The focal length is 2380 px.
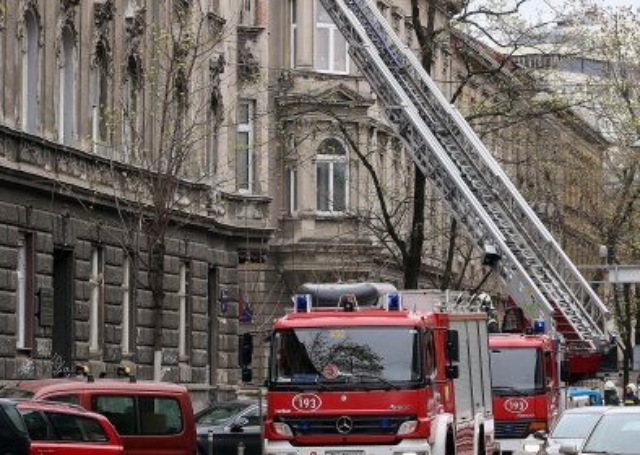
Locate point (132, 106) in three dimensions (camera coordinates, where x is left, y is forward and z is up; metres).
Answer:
(3.87, 49.00, 2.50)

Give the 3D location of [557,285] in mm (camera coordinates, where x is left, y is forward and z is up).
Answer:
(-4966, 49554, -1203)

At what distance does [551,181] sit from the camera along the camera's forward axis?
67.4 m

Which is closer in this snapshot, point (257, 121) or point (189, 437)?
point (189, 437)

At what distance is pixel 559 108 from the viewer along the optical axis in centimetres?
5082

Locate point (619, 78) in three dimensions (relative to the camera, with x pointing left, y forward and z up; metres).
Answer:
(-9.78, 77.28, 4.85)

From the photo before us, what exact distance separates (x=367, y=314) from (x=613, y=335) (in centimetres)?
1855

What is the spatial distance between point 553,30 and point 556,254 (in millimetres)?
5522

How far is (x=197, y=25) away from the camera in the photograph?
5309 cm

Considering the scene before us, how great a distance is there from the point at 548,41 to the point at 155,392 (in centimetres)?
2218

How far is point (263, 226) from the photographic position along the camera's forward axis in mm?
59389

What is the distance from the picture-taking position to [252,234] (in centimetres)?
5865

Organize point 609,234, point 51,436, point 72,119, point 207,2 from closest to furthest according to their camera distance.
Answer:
point 51,436
point 72,119
point 207,2
point 609,234

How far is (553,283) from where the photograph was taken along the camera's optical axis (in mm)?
49492

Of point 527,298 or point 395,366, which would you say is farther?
point 527,298

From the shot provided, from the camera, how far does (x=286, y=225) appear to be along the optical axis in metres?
65.2

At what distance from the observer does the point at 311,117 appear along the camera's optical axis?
6458 centimetres

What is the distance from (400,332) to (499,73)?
2149 centimetres

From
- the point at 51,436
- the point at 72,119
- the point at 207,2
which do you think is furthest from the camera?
the point at 207,2

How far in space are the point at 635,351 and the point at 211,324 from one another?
25829 mm

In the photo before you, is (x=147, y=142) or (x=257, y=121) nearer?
(x=147, y=142)

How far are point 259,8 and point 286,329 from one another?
3029 cm

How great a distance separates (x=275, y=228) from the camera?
63.0m
